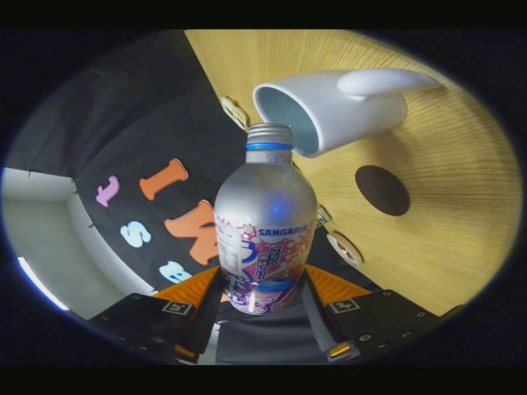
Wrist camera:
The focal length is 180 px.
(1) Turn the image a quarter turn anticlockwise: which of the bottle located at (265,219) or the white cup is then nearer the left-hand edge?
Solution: The white cup.
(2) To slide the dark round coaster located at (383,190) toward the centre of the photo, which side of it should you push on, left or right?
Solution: Right.
